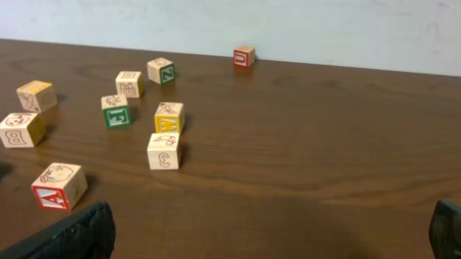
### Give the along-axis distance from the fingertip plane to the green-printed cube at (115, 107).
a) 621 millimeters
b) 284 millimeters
b)

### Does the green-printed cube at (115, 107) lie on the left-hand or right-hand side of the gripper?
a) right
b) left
b)

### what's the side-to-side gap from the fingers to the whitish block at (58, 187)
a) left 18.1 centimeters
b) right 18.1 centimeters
a)

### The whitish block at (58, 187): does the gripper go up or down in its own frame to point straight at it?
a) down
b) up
a)

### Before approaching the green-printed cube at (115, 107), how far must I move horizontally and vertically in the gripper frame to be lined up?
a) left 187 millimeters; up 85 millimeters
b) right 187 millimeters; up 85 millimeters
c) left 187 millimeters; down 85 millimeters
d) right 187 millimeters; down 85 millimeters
c)

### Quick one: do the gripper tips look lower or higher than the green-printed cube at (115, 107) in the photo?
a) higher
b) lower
b)

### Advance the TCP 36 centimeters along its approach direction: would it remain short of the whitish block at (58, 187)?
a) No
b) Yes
a)

